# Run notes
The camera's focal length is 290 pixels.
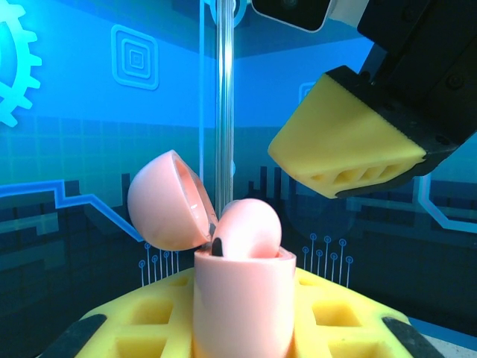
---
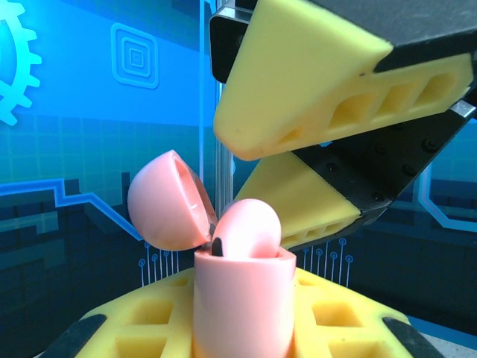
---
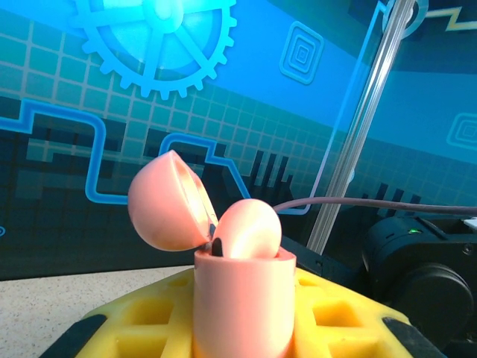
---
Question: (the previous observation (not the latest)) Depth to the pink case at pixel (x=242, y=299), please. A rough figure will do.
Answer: approx. 2 inches

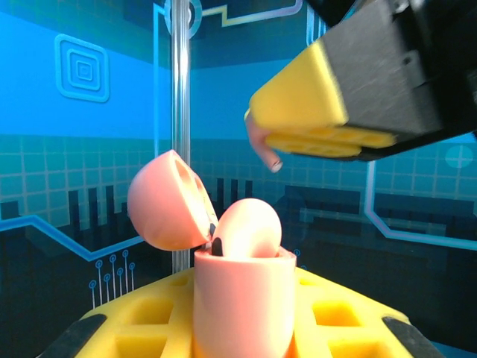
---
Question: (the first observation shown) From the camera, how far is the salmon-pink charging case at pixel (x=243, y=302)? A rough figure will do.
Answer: approx. 2 inches

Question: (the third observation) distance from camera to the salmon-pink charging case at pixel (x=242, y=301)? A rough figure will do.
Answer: approx. 2 inches

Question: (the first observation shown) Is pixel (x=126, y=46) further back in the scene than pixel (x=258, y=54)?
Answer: no

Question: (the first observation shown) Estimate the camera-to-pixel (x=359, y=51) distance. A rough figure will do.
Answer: approx. 25 inches

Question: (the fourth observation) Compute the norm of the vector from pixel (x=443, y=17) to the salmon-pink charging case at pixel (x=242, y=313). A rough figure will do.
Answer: approx. 6 inches

